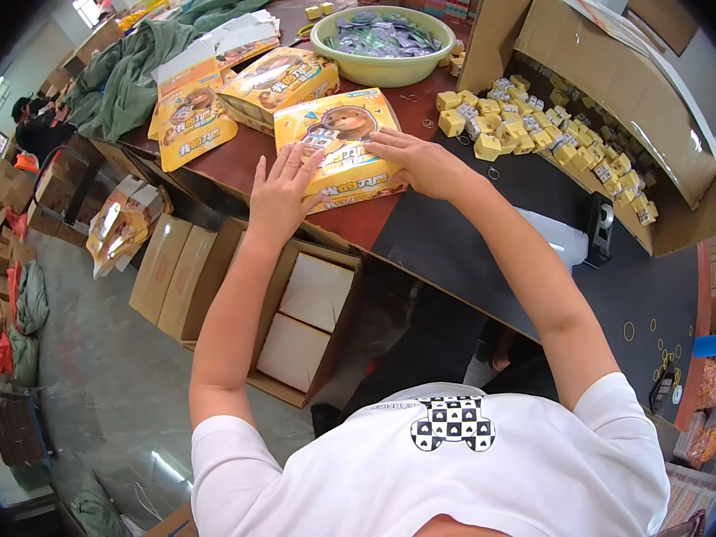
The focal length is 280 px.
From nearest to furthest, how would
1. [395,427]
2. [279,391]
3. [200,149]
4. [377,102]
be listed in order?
1. [395,427]
2. [377,102]
3. [200,149]
4. [279,391]

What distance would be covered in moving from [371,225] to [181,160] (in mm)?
506

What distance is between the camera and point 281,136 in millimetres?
442

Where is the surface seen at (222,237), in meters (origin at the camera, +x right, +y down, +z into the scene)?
(-0.436, -0.106, 0.817)

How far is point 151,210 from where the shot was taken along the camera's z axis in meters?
1.113

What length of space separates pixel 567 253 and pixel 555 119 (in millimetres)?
390

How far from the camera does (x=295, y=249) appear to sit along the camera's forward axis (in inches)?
34.53

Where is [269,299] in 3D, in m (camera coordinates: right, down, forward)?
(-0.278, 0.096, 0.834)

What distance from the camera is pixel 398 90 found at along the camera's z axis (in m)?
0.579

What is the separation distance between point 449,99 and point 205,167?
57.7 cm

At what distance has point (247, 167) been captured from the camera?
52.9 cm

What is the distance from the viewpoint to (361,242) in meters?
0.486

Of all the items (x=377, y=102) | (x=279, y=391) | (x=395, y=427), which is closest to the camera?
(x=395, y=427)

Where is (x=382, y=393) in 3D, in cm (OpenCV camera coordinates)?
(5.2, 26.0, 53.6)

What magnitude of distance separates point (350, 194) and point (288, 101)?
0.251m

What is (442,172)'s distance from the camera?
0.326m

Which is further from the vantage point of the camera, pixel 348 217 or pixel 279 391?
pixel 279 391

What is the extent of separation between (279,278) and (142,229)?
918 mm

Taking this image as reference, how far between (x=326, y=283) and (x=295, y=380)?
321mm

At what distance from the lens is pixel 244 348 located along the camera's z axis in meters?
0.328

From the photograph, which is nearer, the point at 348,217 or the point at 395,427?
the point at 395,427

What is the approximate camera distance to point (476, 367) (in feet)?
3.533

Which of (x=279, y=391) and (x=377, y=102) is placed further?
(x=279, y=391)
